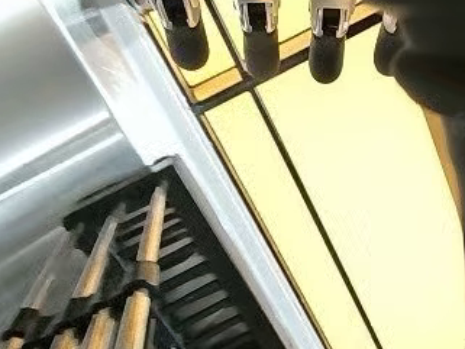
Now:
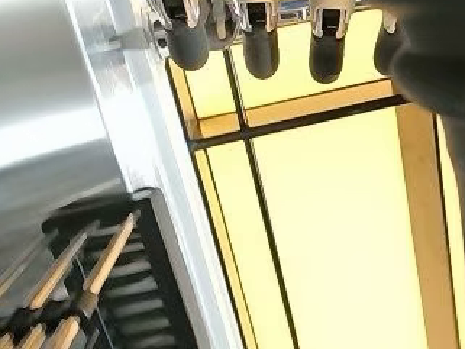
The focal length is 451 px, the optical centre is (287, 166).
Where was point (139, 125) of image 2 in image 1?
[136, 87]
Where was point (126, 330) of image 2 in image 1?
[182, 314]
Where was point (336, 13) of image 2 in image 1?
on the gripper
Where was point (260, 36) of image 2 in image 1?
on the gripper
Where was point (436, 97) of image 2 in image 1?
on the gripper
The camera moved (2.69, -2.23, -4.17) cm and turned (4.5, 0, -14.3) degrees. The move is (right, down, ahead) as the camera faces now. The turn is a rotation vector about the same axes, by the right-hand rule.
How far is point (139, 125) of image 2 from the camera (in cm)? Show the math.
Same point in image 1: (136, 87)
Lens distortion: small
Without the rotation = (136, 87) rotated by (-4.5, 0, 14.3) degrees = (158, 89)
Shift in y = 89 - 125 = -36 px
Pixels from centre = 89 - 166 = -77 px
Depth = (focal length * move down - pixels from centre * move ahead) / shift = (451 * (-2.23) - (-77) * (-4.17)) / (-36) = (-1005.73 - 321.09) / (-36) = -1326.82 / (-36) = 36.9 cm
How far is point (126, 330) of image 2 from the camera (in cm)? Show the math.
Same point in image 1: (182, 314)
Lens distortion: small
Without the rotation = (182, 314) rotated by (-4.5, 0, 14.3) degrees = (140, 322)
Shift in x = 140 - 126 = 14 px
Pixels from centre = 140 - 287 = -147 px
Depth = (focal length * move right - pixels from centre * move ahead) / shift = (451 * 2.69 - (-147) * (-4.17)) / 14 = (1213.19 - 612.99) / 14 = 600.2 / 14 = 42.9 cm
